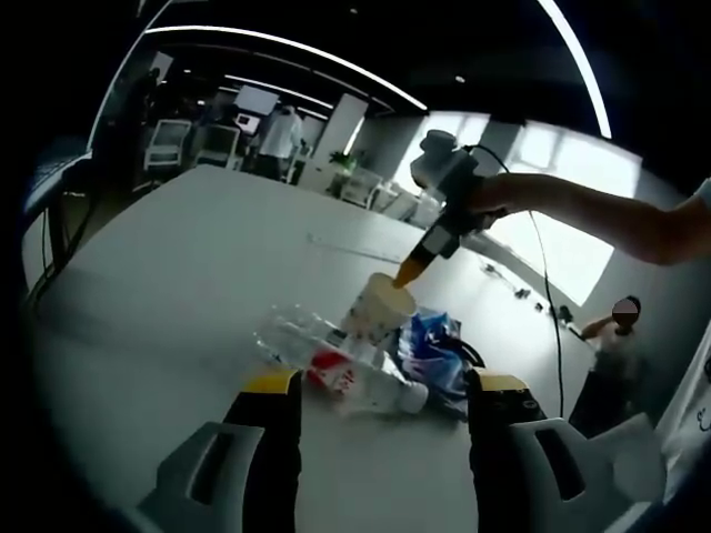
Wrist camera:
The point at (338, 354) lies at roughly 0.188 m from the camera.
Measured point to point, the point at (490, 324) and the point at (284, 121) are 2.675 m apart.
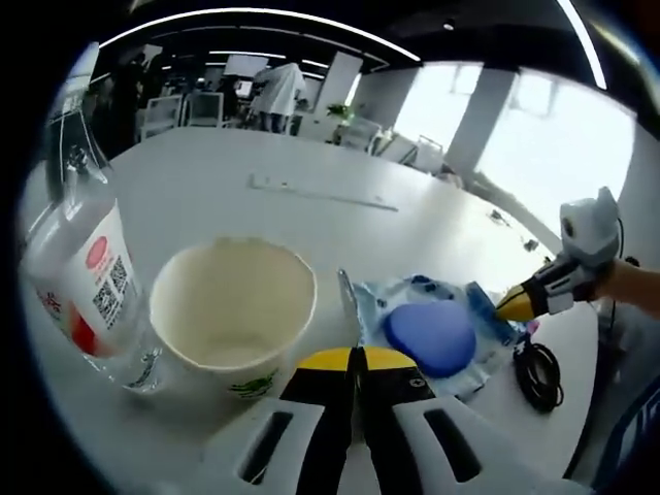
The point at (512, 283) lies at roughly 0.372 m from the camera.
Measured point to point, the point at (419, 101) and the point at (426, 345) are 4.326 m apart.
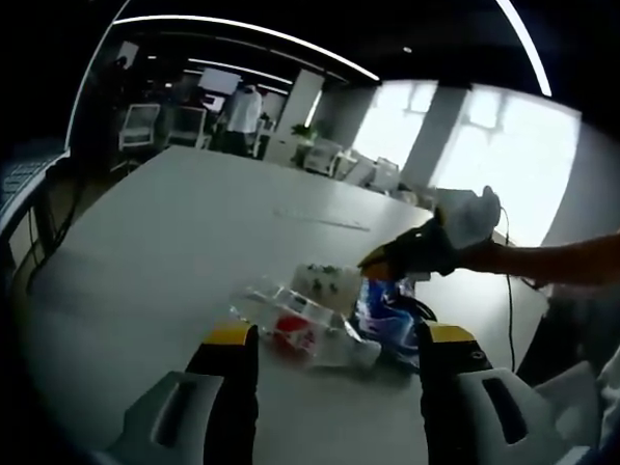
The point at (339, 100) lies at roughly 4.965 m from the camera.
Measured point to point, the point at (360, 181) and the point at (171, 154) are 1.632 m apart.
